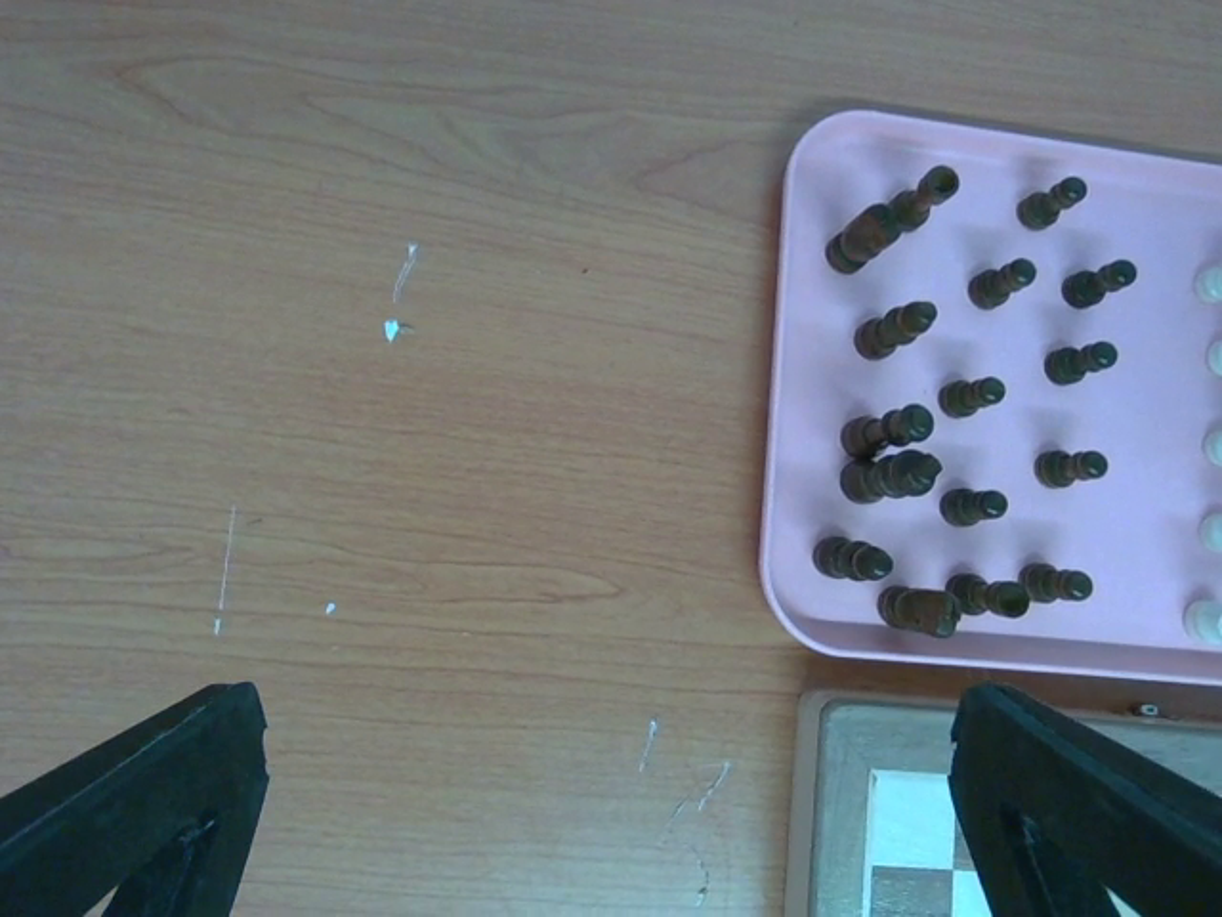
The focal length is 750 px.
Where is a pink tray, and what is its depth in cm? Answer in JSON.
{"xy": [1121, 526], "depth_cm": 31.0}
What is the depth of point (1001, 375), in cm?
31.0
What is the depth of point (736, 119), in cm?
31.1
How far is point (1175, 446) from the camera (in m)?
0.32
